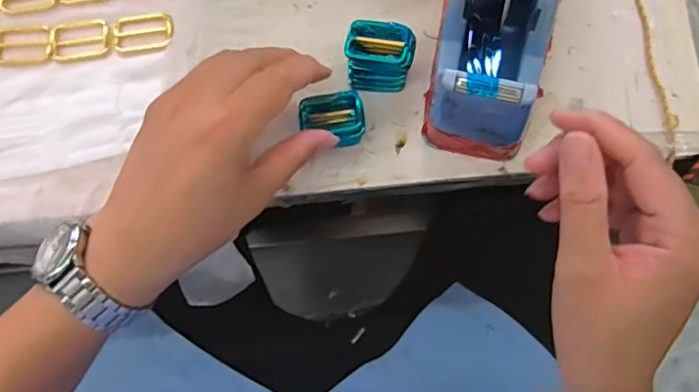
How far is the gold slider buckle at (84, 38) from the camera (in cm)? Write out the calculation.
Edge pixels: (51, 44), (110, 37)
Physical span ≈ 4.6 cm
Span in pixels = √((110 - 51)² + (44 - 37)²) = 59 px
Focal length ≈ 520 px
Depth = focal length × physical span / span in pixels = 520 × 4.6 / 59 = 40.5 cm
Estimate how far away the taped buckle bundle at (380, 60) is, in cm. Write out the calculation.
Edge pixels: (380, 21), (380, 92)
Physical span ≈ 5.3 cm
Span in pixels = 92 - 21 = 71 px
Depth = focal length × physical span / span in pixels = 520 × 5.3 / 71 = 38.8 cm
